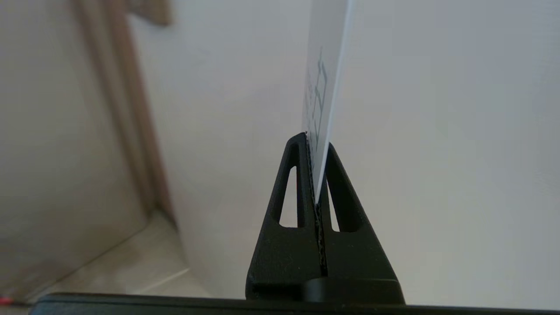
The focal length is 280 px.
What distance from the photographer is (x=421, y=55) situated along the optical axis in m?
0.20

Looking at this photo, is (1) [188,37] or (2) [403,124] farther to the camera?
(1) [188,37]

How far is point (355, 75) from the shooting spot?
24.2cm

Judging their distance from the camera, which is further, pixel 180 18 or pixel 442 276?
pixel 180 18

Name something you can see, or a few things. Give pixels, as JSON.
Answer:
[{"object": "sign", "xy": [323, 87]}]

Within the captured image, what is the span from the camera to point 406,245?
0.30m

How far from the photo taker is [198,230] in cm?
72.5

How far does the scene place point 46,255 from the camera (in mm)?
847

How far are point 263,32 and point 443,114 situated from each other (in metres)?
0.18

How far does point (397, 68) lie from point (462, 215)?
14.0 centimetres

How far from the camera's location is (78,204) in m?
0.85

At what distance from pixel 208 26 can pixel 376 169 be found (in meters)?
0.25

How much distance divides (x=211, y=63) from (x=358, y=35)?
205mm

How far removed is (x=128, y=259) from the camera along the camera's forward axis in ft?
3.31

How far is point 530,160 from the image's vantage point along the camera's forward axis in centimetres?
19.1

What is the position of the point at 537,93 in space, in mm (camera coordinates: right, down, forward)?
(157, -40, 171)

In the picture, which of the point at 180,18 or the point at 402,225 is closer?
the point at 402,225

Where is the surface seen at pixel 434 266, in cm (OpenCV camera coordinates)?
(16.0, 11.3, 29.1)
